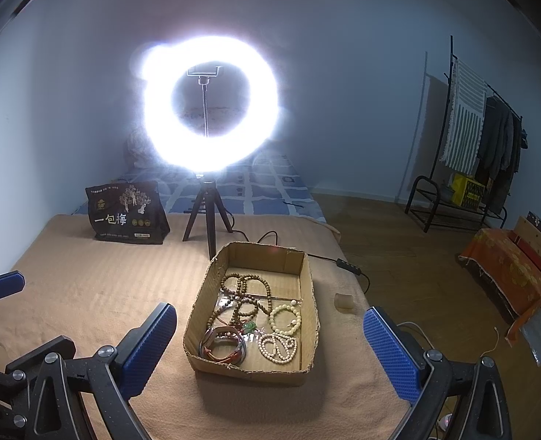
farther-by pixel (393, 273) vs pixel (142, 215): 53 centimetres
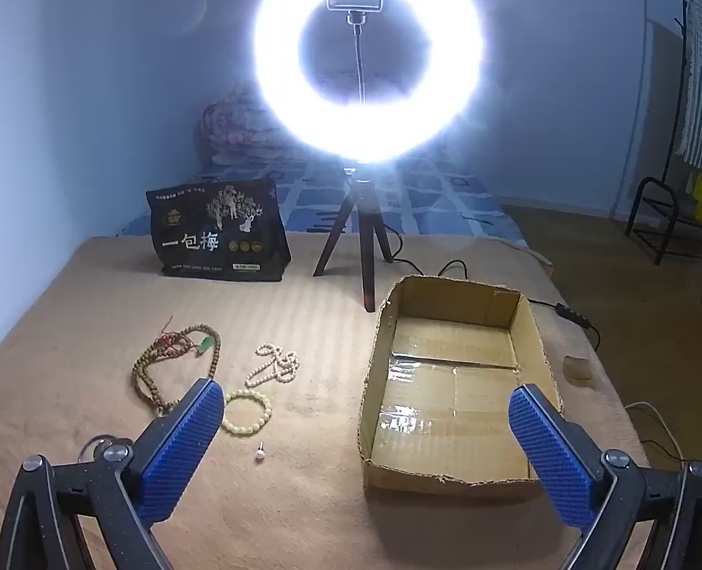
farther-by pixel (517, 167) vs pixel (233, 68): 37 centimetres
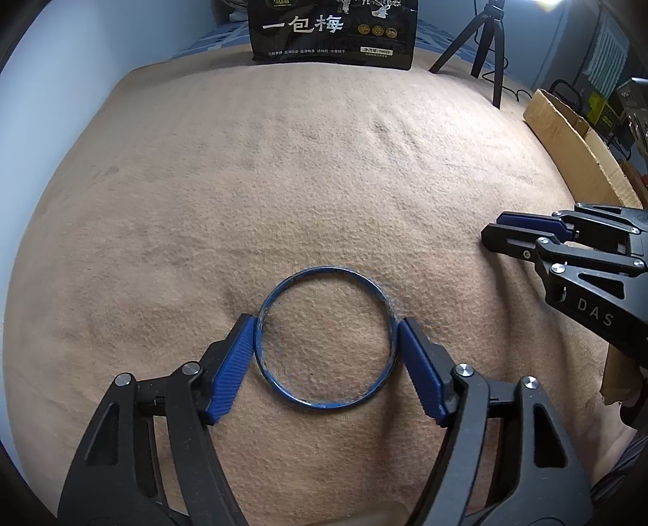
farther-by pixel (241, 68) vs pixel (474, 247): 12 centimetres
